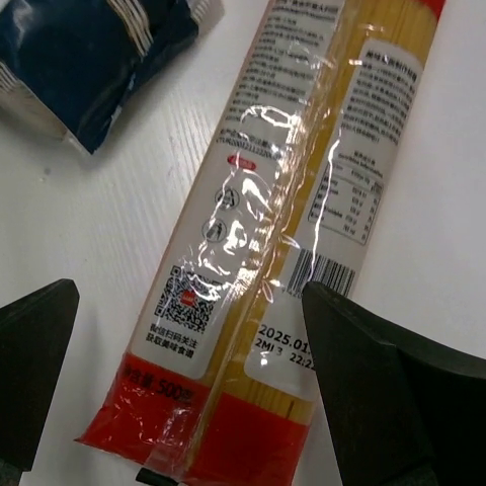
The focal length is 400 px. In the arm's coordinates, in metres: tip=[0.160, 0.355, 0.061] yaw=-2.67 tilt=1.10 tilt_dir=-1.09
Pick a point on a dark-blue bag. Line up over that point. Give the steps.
Dark-blue bag: at (72, 51)
Where the gripper would land: (190, 295)
Offset right in the picture ≈ -0.048 m
Offset up in the picture ≈ 0.096 m
Picture right, in the arm's axes = (cos(yaw), sin(yaw)) = (cos(-2.67), sin(-2.67)) = (-0.891, -0.454)
Picture up, in the arm's axes = (-sin(yaw), cos(yaw)) = (0.454, -0.891)
Move = offset right × picture right + offset up × picture up = -0.048 × (-0.891, -0.454) + 0.096 × (0.454, -0.891) = (0.086, -0.064) m
New position = tip + move = (0.160, 0.355) + (0.086, -0.064) = (0.246, 0.291) m
Length of the move = √(0.086² + (-0.064)²) = 0.107 m
Lined up to begin with (within 0.02 m)? 0.107 ≥ 0.02, so no
